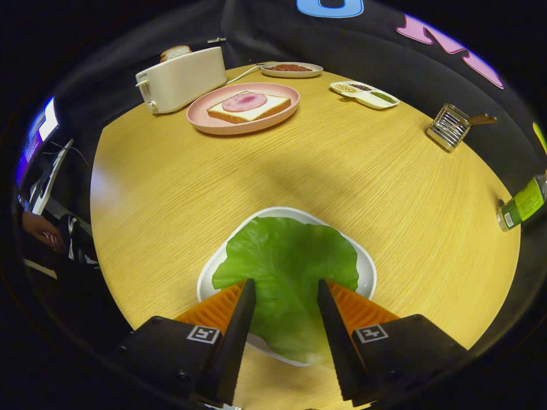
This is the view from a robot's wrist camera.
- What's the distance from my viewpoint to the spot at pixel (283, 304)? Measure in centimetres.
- 12.7 cm
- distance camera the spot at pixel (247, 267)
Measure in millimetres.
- 147 mm
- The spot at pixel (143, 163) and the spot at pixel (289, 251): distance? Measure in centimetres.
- 28.6 cm
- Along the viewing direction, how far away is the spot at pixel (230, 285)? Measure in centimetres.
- 14.0 cm
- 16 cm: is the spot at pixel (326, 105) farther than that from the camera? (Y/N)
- Y
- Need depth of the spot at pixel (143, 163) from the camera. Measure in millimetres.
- 252 mm
